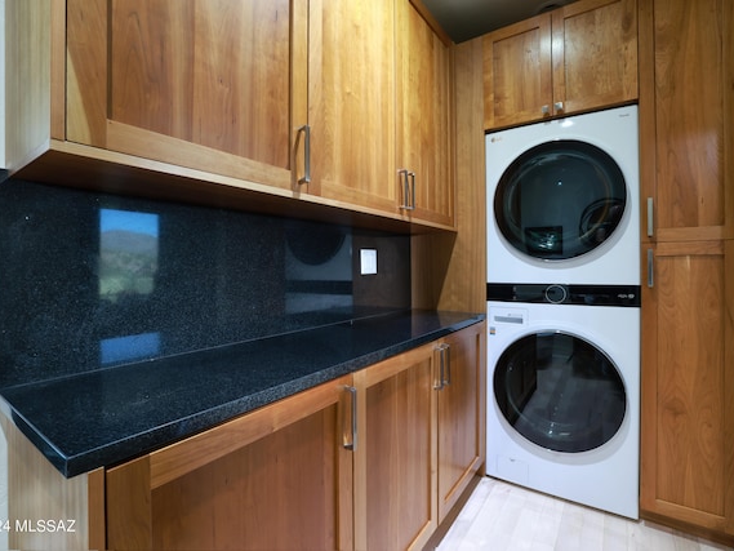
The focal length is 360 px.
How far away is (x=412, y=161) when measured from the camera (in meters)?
1.57

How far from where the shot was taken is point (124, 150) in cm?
70

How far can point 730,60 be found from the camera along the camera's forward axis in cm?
135

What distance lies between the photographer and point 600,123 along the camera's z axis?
1585 mm

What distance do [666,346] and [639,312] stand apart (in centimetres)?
16

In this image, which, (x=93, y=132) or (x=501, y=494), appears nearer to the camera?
(x=93, y=132)

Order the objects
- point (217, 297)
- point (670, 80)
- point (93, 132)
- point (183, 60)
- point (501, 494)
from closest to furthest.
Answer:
point (93, 132) → point (183, 60) → point (217, 297) → point (670, 80) → point (501, 494)

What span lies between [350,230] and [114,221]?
0.95 metres

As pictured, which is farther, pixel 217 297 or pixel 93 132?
pixel 217 297

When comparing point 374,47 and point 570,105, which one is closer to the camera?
point 374,47

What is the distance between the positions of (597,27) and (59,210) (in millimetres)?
2125

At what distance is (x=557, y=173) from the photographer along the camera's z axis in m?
1.67

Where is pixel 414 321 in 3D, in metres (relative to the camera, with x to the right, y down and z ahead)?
(0.22, 0.21, 1.63)

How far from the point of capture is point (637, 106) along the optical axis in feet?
4.98

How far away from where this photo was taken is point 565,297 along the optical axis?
1.66 m

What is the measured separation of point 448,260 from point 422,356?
2.85ft

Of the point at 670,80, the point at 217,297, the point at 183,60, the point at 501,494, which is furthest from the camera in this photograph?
the point at 501,494

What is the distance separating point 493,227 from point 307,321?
1.06m

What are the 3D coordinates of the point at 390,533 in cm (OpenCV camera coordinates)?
(7, 82, 114)

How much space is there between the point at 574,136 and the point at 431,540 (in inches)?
73.6

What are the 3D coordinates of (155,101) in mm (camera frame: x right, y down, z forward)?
(-426, -352, 744)

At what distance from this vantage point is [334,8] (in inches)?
44.8

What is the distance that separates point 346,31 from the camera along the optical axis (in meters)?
1.19
